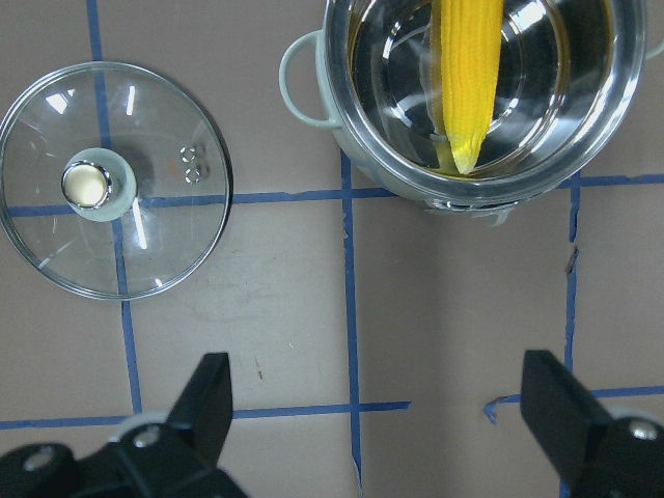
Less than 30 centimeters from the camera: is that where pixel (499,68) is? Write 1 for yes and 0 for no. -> 0
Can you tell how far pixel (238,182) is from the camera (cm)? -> About 50.1 centimeters.
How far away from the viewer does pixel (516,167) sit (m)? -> About 0.401 meters.
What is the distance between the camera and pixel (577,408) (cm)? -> About 11.1 centimeters.
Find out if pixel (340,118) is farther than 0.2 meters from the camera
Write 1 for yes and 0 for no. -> 1
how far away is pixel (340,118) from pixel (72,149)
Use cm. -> About 30.0 centimeters.
